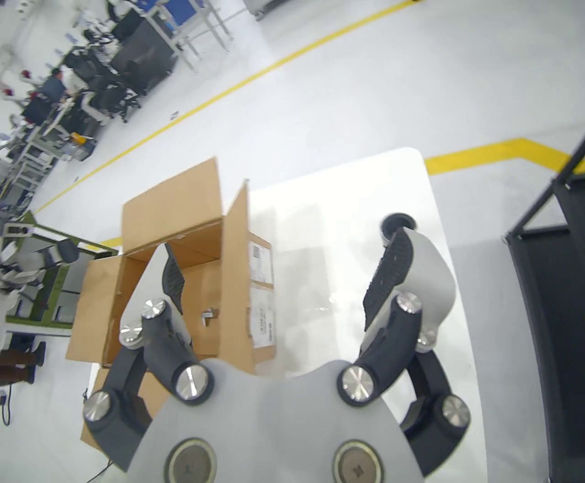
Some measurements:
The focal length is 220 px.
In this picture, how far from the camera is the box @ [173, 210]? In m, please. 0.43m
Determine whether pixel [143, 107] is located at a distance greater than 2m from the camera. True or false? true
Is pixel [295, 119] nearer to the camera than pixel [93, 51], or the other way round? pixel [295, 119]
Could you estimate how far pixel [504, 309] is from the camera? In m, please. 0.68m
Does pixel [299, 82] fall at a range of less than 0.8m from the camera? True or false? false
Say which is nearer to the lens: pixel [151, 101] or pixel [162, 21]. pixel [162, 21]
